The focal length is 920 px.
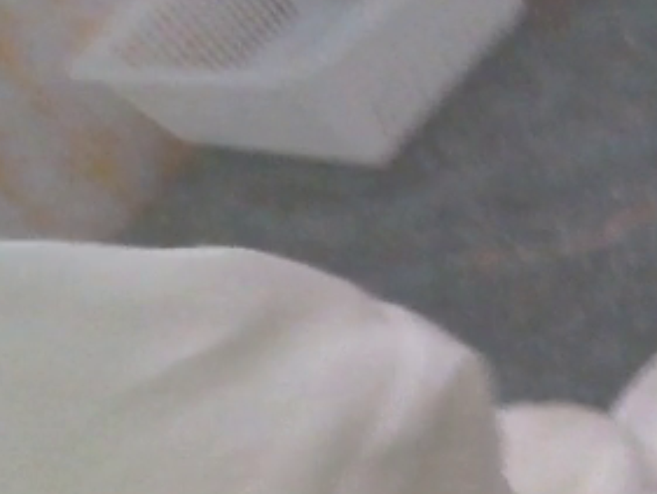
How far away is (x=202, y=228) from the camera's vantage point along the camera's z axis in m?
0.723

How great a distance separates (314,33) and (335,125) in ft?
0.989

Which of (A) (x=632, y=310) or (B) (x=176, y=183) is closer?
(A) (x=632, y=310)

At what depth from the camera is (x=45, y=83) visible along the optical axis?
0.836 meters

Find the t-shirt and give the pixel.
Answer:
(216, 436)

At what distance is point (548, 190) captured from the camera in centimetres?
53.3

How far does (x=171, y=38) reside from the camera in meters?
0.861

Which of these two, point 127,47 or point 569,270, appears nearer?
point 569,270

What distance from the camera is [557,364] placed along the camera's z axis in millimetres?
428

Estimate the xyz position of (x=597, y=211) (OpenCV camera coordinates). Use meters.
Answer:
(0.149, -0.020, 0.495)

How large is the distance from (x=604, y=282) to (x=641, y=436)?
12.1 centimetres

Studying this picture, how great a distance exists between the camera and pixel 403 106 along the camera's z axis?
638 mm

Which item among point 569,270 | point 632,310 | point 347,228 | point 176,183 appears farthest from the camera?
point 176,183

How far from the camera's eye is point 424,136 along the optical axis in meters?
0.654

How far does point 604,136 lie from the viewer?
54.4cm

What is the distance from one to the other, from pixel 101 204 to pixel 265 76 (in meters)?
0.332

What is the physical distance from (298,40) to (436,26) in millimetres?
286

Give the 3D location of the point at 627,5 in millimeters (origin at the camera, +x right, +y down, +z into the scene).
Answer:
(214, -173, 644)
